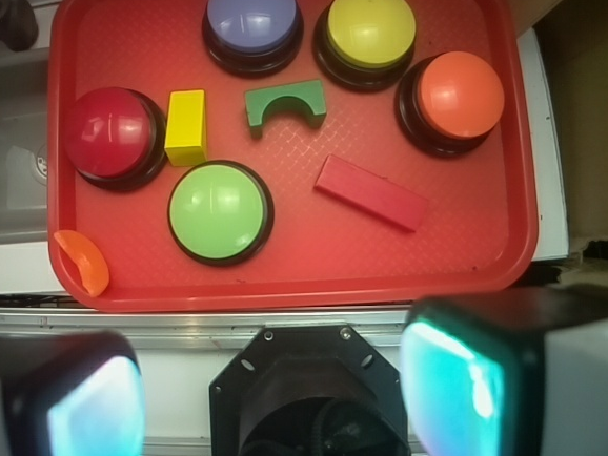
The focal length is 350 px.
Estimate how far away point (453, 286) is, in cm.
28.1
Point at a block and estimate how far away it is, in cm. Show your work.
Location: (370, 193)
Endpoints: (321, 170), (424, 218)
Span in the image = √((424 - 321)² + (218 - 170)²) = 114 px
True span ≈ 9.2 cm
Distance from the camera = focal length × true span / span in the image = 350 × 9.2 / 114 = 28.2 cm
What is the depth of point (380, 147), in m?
0.292
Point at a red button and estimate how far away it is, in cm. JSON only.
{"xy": [113, 135], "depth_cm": 26.1}
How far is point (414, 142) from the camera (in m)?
0.292
